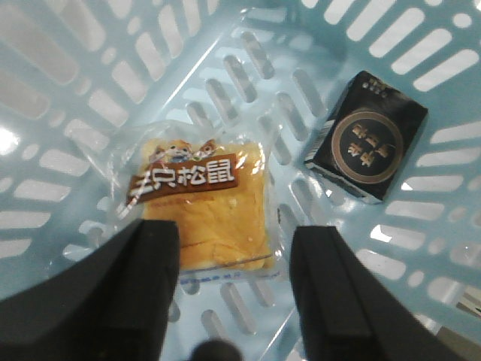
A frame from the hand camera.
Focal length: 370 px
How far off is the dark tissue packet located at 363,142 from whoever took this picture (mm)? about 244 mm
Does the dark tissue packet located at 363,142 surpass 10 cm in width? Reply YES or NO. NO
